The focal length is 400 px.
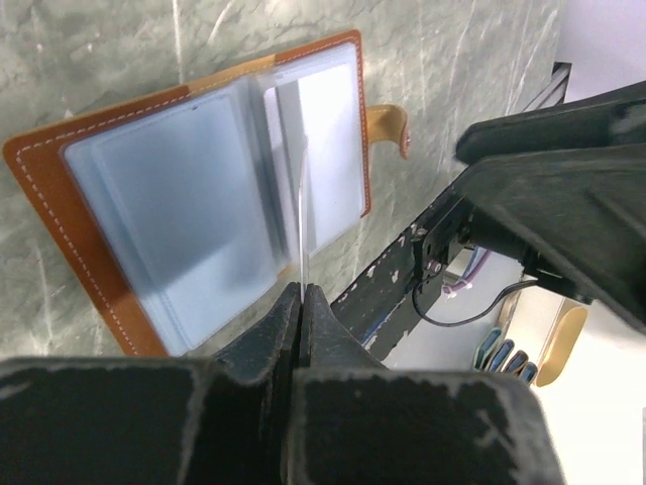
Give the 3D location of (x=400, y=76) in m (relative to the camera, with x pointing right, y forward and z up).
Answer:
(0.047, 0.236, 0.101)

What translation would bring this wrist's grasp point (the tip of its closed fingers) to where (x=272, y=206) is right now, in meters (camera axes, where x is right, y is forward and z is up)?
(-0.024, 0.029, 0.036)

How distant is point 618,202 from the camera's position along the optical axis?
11.5 cm

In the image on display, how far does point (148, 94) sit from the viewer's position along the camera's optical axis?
12.8cm

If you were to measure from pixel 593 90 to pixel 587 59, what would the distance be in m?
0.04

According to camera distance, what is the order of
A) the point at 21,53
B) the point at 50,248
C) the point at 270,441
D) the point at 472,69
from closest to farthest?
the point at 270,441 < the point at 21,53 < the point at 50,248 < the point at 472,69

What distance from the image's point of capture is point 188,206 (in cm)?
14.3

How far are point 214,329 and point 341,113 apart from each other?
0.383 ft

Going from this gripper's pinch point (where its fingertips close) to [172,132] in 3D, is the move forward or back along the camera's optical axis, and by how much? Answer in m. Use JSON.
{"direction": "back", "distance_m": 0.019}

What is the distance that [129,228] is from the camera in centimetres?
13.0

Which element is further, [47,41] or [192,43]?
[192,43]

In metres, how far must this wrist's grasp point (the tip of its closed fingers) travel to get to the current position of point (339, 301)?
0.12

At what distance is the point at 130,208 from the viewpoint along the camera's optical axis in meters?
0.13

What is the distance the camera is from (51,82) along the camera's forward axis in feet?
0.36

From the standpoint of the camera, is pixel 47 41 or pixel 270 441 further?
pixel 47 41

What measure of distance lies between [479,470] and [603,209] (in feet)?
0.39

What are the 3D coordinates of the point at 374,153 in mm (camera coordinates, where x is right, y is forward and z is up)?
(32, 242, 56)

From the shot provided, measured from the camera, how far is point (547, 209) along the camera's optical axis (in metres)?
0.12

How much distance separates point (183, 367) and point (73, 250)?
0.378ft

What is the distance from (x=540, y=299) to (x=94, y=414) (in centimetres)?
85.7

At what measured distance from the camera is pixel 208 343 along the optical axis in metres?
0.19

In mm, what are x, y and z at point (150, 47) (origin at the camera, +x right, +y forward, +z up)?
(-55, 126, 64)

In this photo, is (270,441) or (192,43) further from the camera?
(192,43)

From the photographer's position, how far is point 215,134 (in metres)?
0.14

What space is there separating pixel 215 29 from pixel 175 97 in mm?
31

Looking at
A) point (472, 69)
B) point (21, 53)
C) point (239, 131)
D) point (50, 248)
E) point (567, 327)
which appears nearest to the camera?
point (21, 53)

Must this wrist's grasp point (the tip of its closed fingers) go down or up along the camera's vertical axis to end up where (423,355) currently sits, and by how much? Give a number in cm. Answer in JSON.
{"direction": "down", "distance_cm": 10.8}
